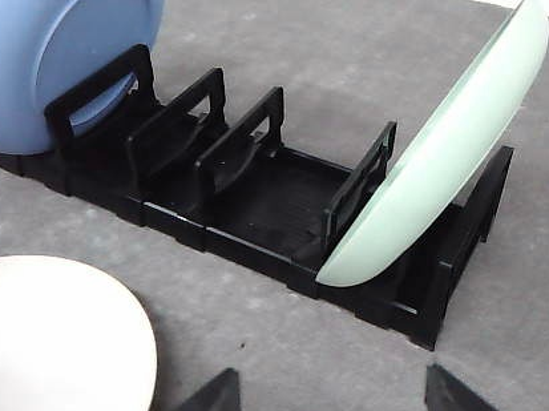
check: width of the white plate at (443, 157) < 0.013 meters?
No.
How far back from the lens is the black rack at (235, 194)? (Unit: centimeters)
45.6
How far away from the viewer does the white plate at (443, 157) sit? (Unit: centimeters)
26.2
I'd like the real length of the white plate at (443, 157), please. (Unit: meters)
0.165
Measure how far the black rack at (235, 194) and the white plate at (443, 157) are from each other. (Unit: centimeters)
22.8
